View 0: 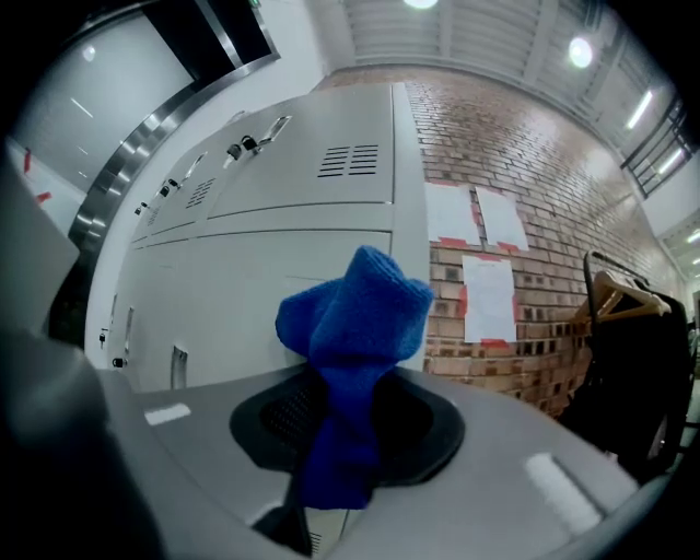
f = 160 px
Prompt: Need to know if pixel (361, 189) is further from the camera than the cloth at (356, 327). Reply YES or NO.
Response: YES

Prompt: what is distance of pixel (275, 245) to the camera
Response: 15.1 centimeters

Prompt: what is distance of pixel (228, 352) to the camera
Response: 12.7 centimeters

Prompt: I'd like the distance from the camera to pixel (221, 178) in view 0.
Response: 22.8 centimeters

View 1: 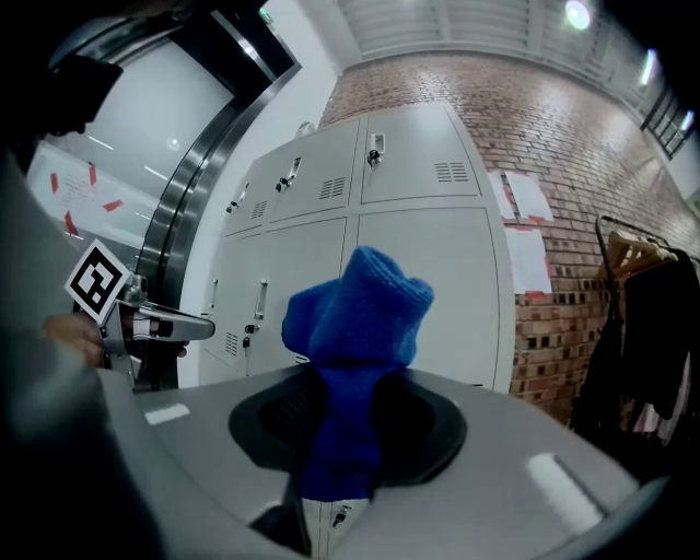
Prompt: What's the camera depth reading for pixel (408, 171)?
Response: 34.2 centimeters

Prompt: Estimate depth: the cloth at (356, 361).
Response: 7.8 centimeters

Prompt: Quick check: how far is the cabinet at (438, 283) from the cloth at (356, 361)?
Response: 24.0 centimeters

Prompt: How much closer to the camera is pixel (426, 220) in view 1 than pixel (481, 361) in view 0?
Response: 12.3 centimeters

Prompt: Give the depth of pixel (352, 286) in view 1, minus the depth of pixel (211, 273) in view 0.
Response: -8.2 centimeters

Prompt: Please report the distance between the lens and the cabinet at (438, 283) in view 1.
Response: 26.5 centimeters

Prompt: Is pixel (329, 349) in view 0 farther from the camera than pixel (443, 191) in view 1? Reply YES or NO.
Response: NO

